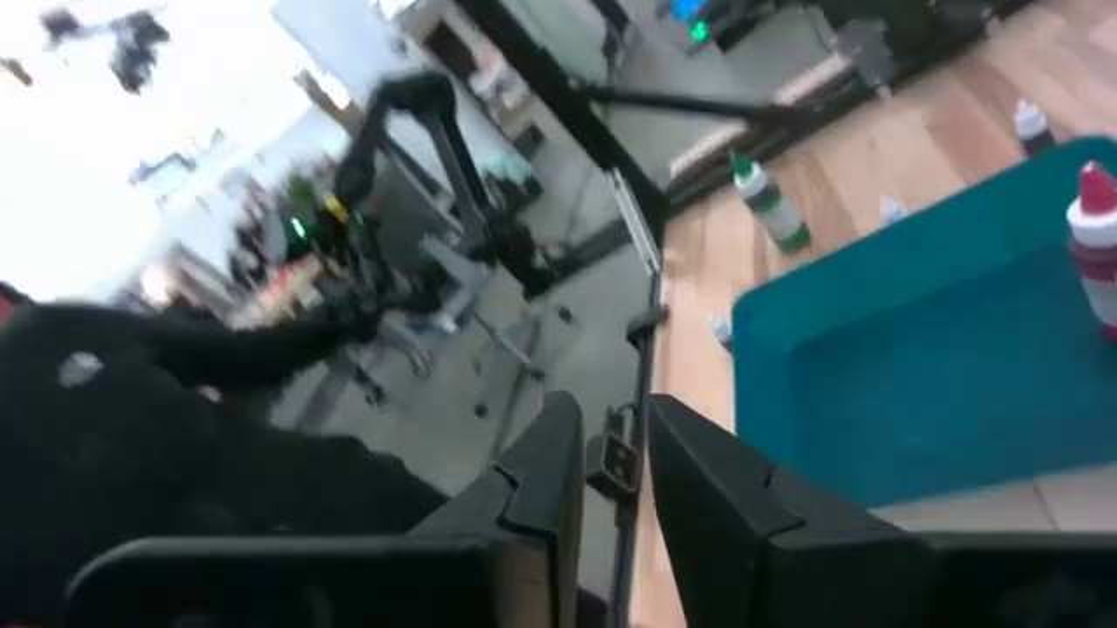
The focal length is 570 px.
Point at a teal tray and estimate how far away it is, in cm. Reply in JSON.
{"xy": [925, 358], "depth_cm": 39.9}
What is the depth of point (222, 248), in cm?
391.4
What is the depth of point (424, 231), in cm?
262.3
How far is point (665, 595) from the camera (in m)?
0.42
